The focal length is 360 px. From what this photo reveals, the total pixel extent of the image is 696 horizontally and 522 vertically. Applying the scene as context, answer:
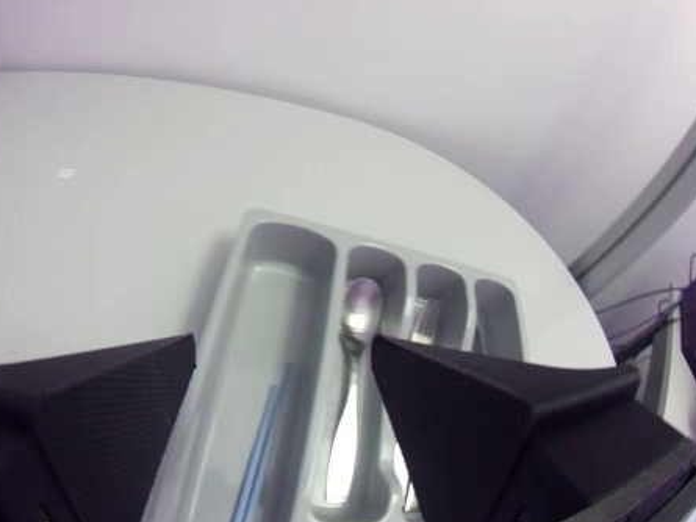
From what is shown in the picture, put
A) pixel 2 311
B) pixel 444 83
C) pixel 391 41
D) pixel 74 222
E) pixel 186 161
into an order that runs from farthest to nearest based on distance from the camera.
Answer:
pixel 444 83
pixel 391 41
pixel 186 161
pixel 74 222
pixel 2 311

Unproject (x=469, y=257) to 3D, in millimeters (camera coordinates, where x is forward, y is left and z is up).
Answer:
(440, -158, 4)

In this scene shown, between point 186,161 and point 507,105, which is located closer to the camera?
point 186,161

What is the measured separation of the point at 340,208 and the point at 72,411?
386mm

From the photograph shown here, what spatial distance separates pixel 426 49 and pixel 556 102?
0.260 m

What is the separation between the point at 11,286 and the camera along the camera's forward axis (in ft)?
0.730

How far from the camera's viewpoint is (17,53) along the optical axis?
0.386 m

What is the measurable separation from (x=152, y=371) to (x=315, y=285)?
0.858 feet

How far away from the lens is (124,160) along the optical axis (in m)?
0.357

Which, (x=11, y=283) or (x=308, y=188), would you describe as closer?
(x=11, y=283)

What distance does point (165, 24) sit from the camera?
42.5cm

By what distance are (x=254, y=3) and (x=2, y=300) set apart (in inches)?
20.24

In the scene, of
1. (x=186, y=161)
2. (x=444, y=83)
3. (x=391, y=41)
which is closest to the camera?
(x=186, y=161)

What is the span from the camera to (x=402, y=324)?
0.956 ft

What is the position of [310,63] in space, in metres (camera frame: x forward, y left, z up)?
(0.503, 0.050, 0.315)

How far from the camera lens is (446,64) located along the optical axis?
49.3cm

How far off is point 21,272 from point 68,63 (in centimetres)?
49.2

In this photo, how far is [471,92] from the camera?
528 millimetres

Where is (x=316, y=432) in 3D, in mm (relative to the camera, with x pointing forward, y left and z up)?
(213, 17, -112)

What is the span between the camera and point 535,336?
40.0 centimetres

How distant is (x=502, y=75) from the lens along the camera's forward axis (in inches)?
19.44

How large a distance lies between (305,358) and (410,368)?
213 mm
